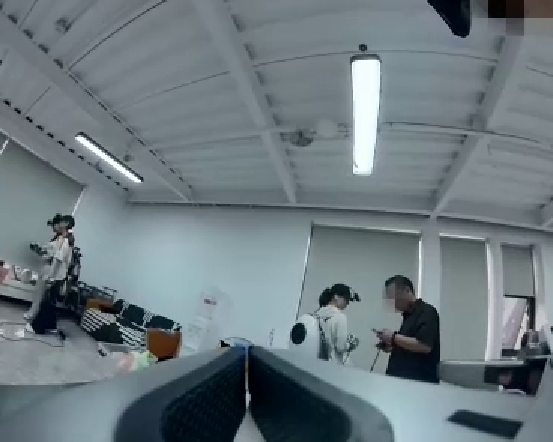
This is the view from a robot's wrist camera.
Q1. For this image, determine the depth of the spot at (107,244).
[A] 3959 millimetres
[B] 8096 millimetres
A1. [A]

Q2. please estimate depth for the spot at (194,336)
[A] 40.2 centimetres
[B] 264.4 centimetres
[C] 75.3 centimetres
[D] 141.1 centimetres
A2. [B]

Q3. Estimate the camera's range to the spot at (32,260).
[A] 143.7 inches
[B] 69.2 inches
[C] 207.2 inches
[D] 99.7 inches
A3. [D]

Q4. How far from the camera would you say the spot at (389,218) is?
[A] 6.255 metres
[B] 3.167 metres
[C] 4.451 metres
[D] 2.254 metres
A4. [B]

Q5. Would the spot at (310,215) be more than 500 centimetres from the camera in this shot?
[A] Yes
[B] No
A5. [B]

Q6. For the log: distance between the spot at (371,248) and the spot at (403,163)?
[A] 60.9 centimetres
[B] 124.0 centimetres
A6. [B]

